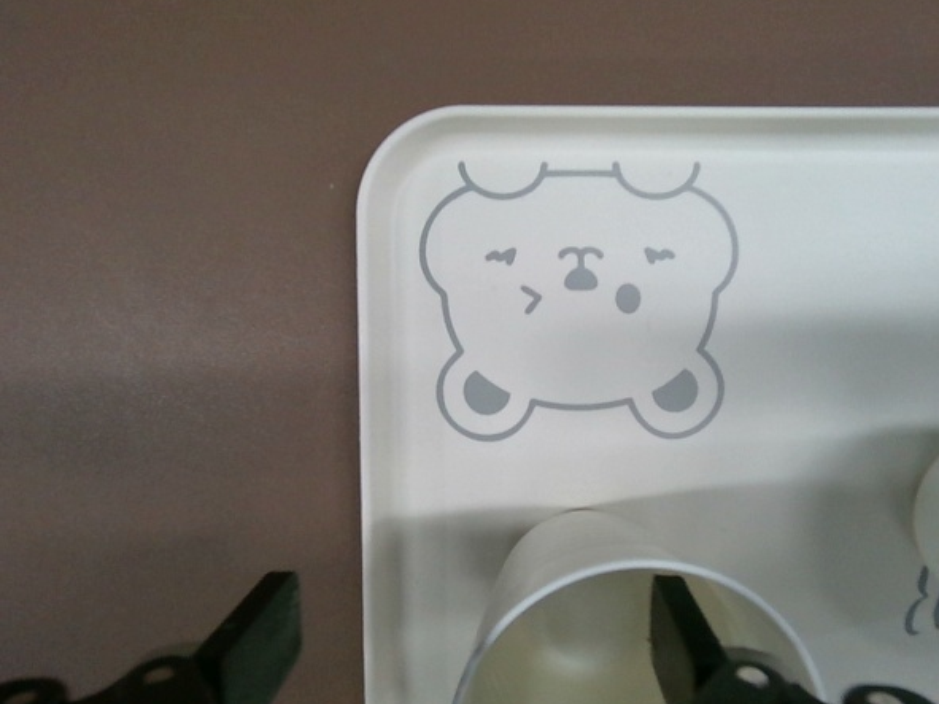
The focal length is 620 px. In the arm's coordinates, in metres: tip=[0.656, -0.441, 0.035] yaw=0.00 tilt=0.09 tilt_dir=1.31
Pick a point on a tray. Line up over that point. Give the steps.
Tray: pixel (711, 326)
Going straight down, the gripper lands at: (474, 610)
Error right in the image ≈ 0.078 m
Error up in the image ≈ 0.077 m
Image right, in the arm's axes = (cos(yaw), sin(yaw)) = (cos(0.00), sin(0.00)) = (1.000, 0.000)
Image up, in the arm's axes = (-sin(yaw), cos(yaw)) = (0.000, 1.000)
Move = error right * image right + error up * image up = 0.078 * (1.000, 0.000) + 0.077 * (0.000, 1.000) = (0.078, 0.077) m
New position = tip + move = (0.656, -0.441) + (0.078, 0.077) = (0.734, -0.364) m
Distance to move = sqrt(0.078^2 + 0.077^2) = 0.110 m
Already lined up (within 0.02 m)? 0.110 >= 0.02, so no
